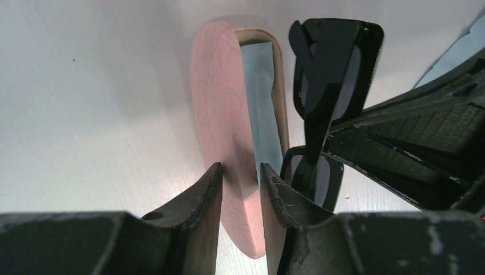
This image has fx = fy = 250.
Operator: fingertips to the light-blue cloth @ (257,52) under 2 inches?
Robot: no
